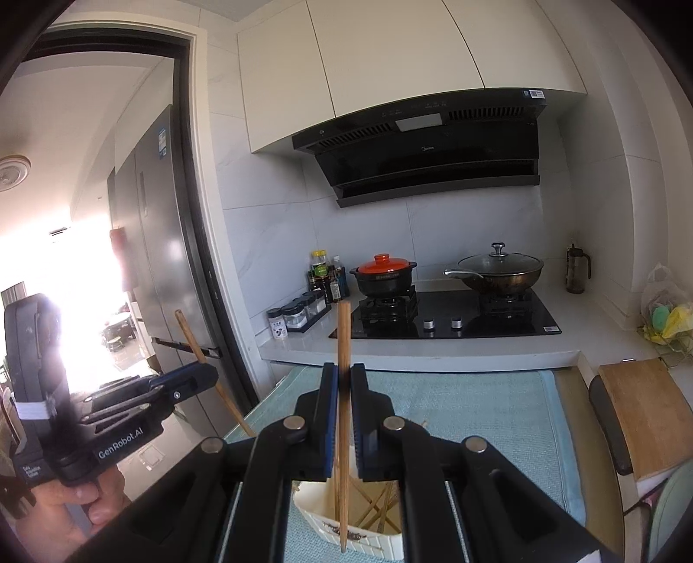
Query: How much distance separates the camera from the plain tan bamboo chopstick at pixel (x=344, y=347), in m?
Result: Roughly 0.126 metres
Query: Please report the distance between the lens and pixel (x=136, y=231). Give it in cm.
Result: Roughly 104.1 centimetres
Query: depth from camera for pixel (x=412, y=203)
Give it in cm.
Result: Roughly 108.9 centimetres
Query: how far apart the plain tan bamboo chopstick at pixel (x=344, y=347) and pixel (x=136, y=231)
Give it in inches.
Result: Roughly 57.3 inches
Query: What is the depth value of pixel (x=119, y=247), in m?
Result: Roughly 1.210 metres
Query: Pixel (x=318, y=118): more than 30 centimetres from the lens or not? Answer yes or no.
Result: Yes
